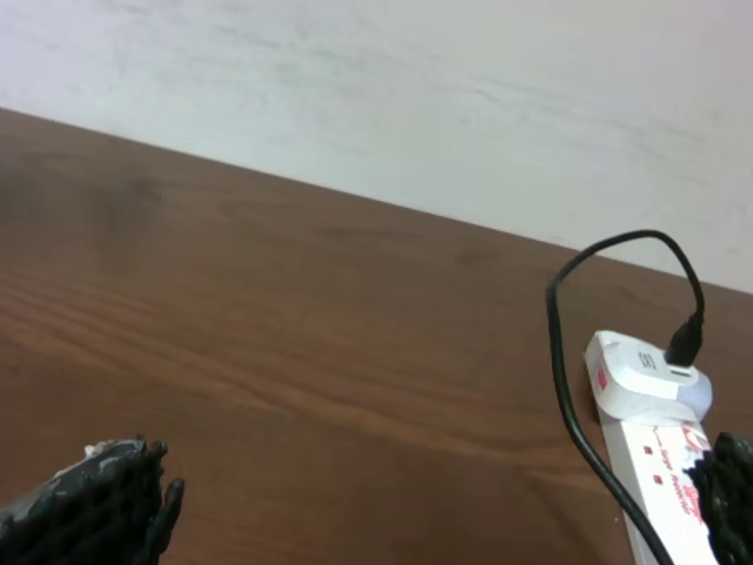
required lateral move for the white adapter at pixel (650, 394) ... Right.
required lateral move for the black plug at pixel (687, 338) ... Right.
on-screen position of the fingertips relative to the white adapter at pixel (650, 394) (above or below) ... Below.
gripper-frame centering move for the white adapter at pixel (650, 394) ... 13.7cm right; 12.0cm down.
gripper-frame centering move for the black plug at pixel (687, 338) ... 16.3cm right; 9.2cm down.
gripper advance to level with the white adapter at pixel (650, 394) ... 20.0cm.
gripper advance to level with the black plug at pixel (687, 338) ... 22.1cm.
